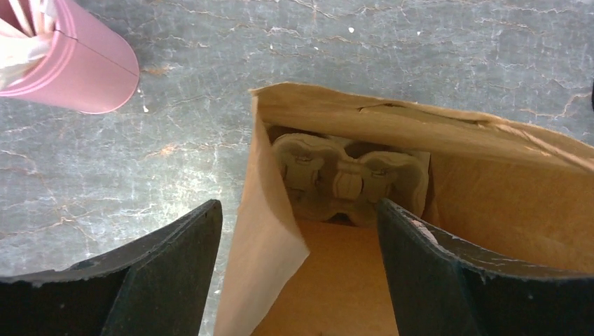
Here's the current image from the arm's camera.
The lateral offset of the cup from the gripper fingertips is 197 mm left.
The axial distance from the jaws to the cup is 158 mm.
